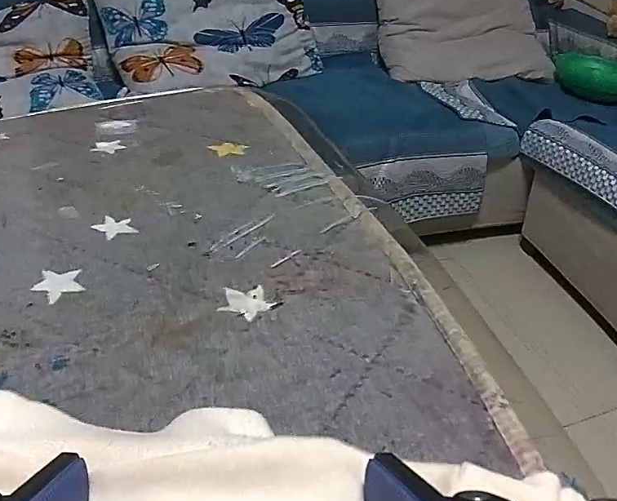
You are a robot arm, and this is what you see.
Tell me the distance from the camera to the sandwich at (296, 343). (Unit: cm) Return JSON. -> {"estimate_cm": null}
Find the cream garment. Give the pixel, then the depth in cm. Return JSON. -> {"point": [193, 464], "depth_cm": 14.4}
Does the blue corner sofa at (389, 113) sit beyond the 310 centimetres mark from the camera? Return JSON. -> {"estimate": false}
